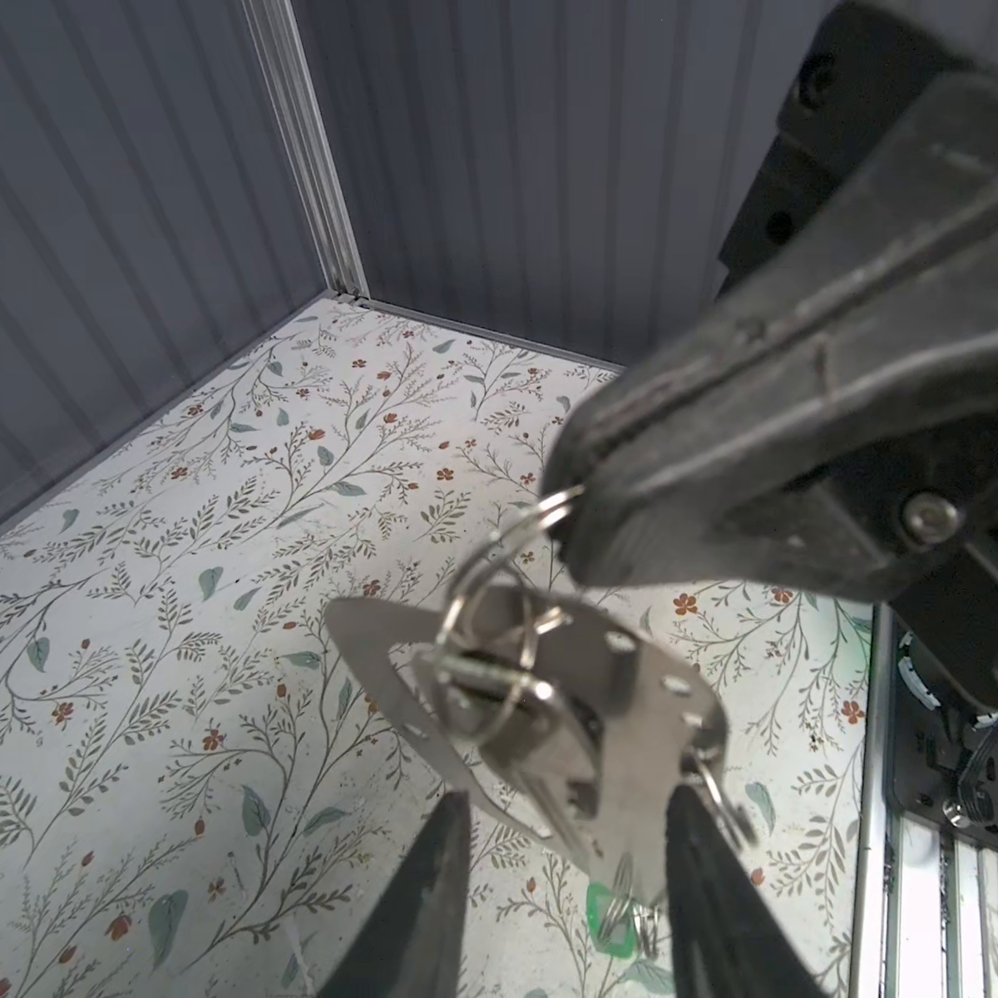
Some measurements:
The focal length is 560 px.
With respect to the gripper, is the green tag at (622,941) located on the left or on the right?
right
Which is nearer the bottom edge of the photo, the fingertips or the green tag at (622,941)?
the green tag at (622,941)
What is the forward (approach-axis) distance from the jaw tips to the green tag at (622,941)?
approx. 10.9 centimetres
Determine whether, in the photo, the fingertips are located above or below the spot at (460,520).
below
